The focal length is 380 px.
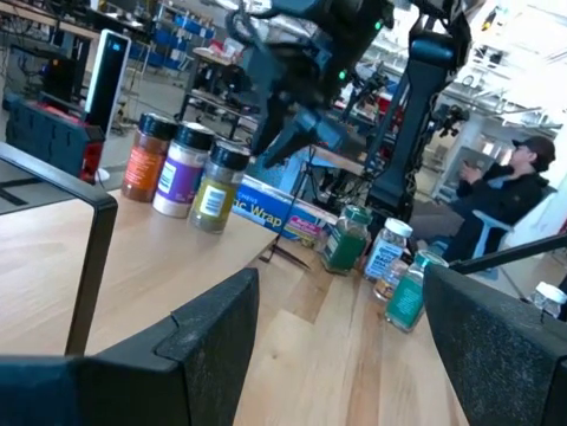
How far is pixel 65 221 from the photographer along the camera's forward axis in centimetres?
37.7

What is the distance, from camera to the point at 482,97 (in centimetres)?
401.0

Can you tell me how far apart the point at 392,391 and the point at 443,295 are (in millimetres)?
353

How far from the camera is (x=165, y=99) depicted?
166.59 inches

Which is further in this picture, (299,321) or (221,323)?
(299,321)

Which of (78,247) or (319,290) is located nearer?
(78,247)

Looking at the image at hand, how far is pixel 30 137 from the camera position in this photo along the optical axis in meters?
2.329

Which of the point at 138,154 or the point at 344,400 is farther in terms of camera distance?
the point at 138,154

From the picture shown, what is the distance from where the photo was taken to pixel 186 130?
1.455 feet

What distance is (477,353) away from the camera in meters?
0.076

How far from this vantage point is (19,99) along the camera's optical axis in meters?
2.316

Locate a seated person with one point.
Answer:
[512,178]

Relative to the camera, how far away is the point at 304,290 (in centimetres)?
52.6

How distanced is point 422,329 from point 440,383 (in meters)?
0.117

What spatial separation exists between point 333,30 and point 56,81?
3655 mm

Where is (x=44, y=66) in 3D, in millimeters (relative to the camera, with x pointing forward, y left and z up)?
(3284, 1998, 1220)

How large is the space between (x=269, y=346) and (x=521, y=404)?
0.346 meters

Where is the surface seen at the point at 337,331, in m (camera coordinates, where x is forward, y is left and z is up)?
(0.460, -0.065, -0.144)
